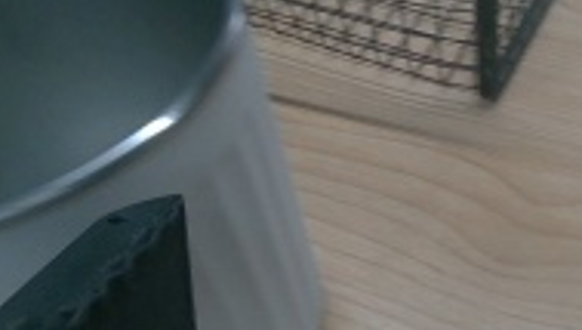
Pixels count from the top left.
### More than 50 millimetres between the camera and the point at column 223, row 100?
Yes.

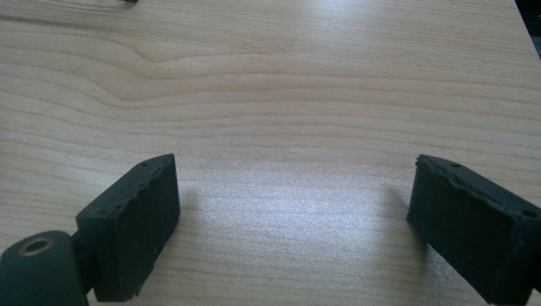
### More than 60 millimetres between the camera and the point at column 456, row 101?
Yes.

